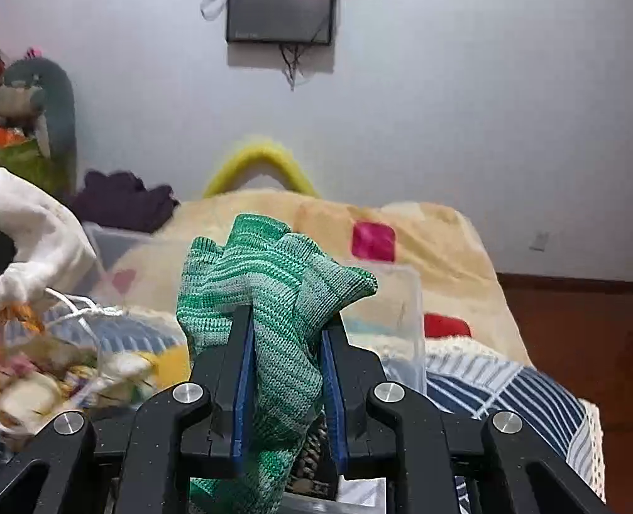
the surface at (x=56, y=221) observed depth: 0.148 meters
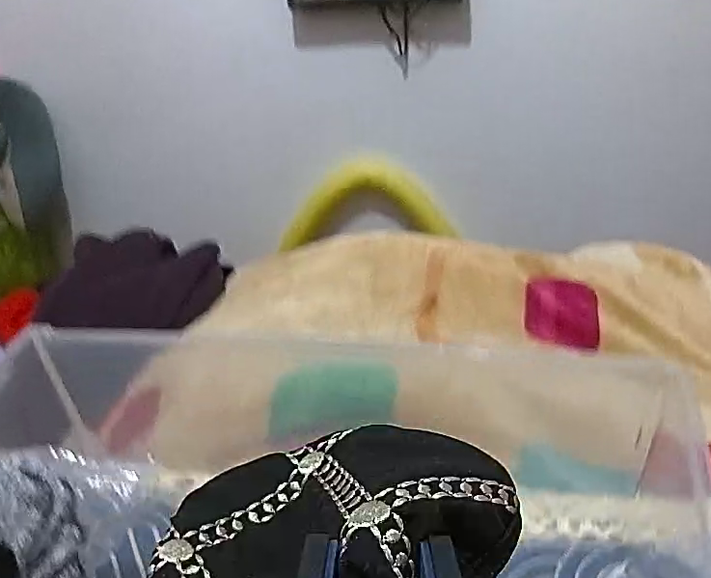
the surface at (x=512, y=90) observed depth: 1.318 meters
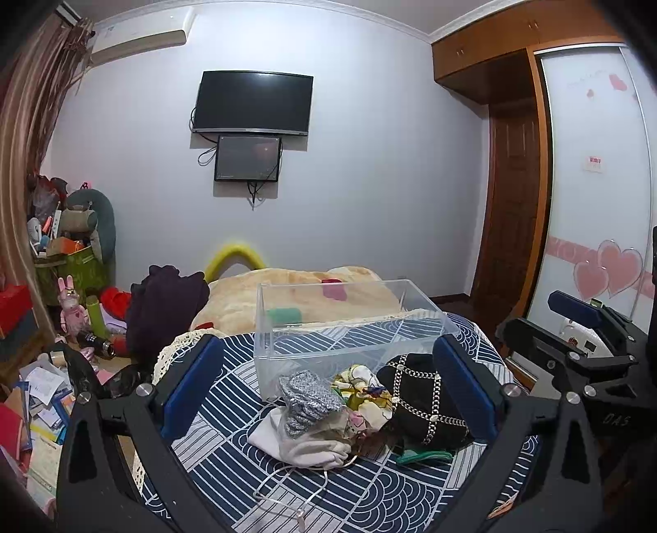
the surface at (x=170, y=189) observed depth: 1.307 meters
